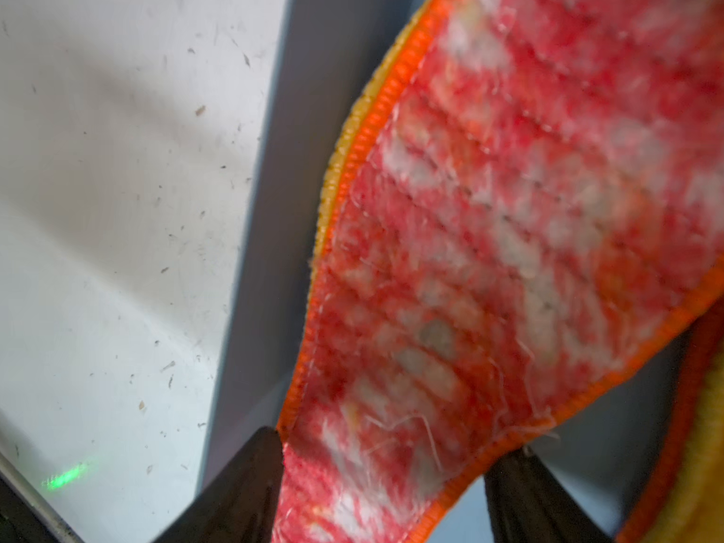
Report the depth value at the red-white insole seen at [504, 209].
2.9 inches
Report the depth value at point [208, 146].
4.9 inches
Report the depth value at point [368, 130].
3.2 inches
